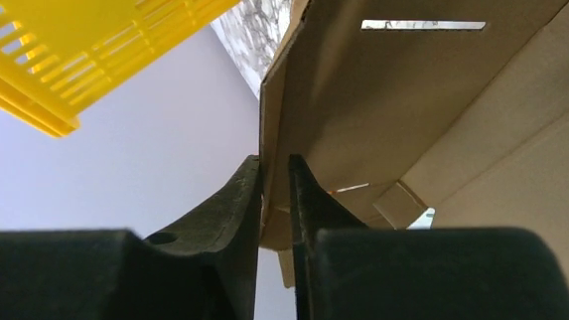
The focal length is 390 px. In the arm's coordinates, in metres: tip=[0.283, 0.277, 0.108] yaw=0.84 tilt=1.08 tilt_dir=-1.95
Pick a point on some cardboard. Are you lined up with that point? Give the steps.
Cardboard: pixel (485, 121)
Going straight down, the gripper lands at: (321, 139)
Gap right in the image ≈ 0.027 m
Gap up in the image ≈ -0.001 m
Image right, in the arm's axes = (cos(yaw), sin(yaw)) = (cos(0.84), sin(0.84)) = (0.667, 0.745)
Image up, in the arm's axes = (-sin(yaw), cos(yaw)) = (-0.745, 0.667)
Move = gap right * image right + gap up * image up = 0.027 * (0.667, 0.745) + (-0.001) * (-0.745, 0.667) = (0.019, 0.019) m
Target = tip + move = (0.283, 0.277) + (0.019, 0.019) = (0.302, 0.296) m
Distance to move = sqrt(0.019^2 + 0.019^2) = 0.027 m
Lined up (within 0.02 m)? 0.027 >= 0.02, so no
